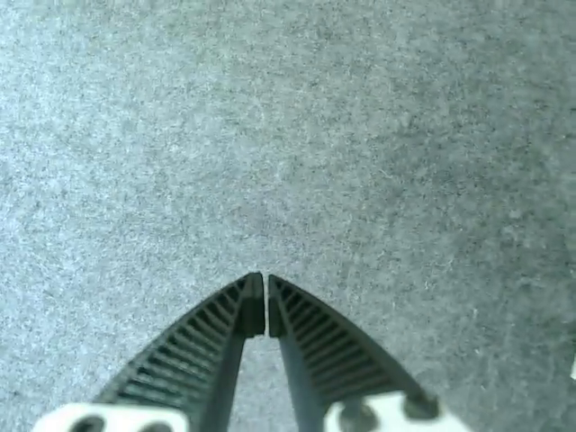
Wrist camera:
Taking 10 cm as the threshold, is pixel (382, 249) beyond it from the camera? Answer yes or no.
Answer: Yes.
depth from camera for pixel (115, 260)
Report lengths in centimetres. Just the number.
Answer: 30.4
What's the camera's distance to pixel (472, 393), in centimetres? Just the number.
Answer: 27.0
